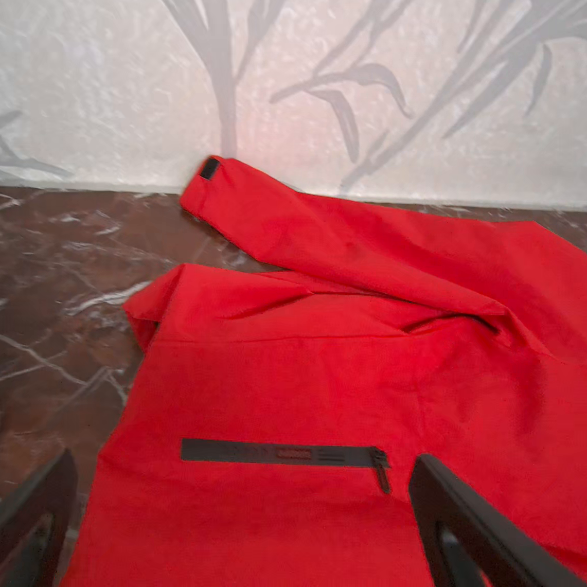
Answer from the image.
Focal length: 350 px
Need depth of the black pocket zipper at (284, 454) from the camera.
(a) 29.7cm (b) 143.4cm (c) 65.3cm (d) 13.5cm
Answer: a
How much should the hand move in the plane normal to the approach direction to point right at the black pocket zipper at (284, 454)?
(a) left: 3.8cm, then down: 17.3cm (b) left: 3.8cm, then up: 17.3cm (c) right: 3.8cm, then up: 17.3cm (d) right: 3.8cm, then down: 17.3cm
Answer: d
